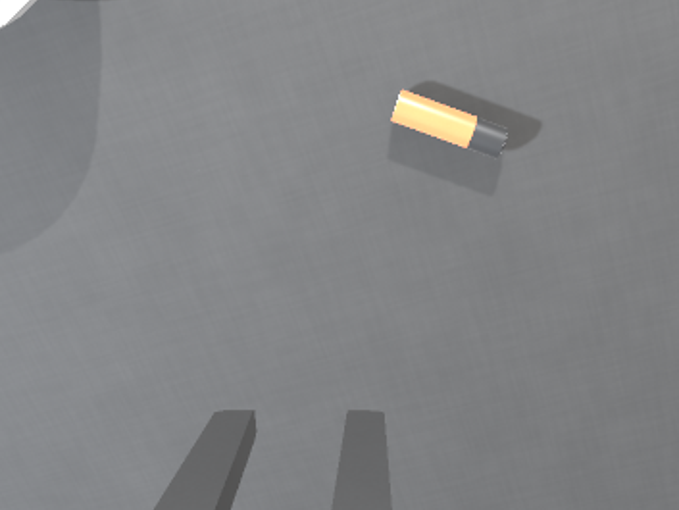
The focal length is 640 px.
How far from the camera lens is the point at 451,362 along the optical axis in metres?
0.327

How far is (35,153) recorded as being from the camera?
12.67 inches

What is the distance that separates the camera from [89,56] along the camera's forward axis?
30.2 centimetres

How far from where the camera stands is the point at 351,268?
1.043 feet

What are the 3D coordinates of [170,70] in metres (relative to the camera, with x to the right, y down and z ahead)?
(-0.074, -0.083, 0.298)

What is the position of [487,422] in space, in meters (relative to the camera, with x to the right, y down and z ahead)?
(0.080, 0.089, 0.336)

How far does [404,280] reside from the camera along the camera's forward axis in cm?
31.6

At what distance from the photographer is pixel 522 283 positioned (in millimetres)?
307

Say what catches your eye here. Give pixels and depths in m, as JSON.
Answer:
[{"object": "battery", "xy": [449, 124], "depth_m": 0.273}]

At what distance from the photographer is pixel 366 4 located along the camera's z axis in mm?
275

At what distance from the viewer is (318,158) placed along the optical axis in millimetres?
302
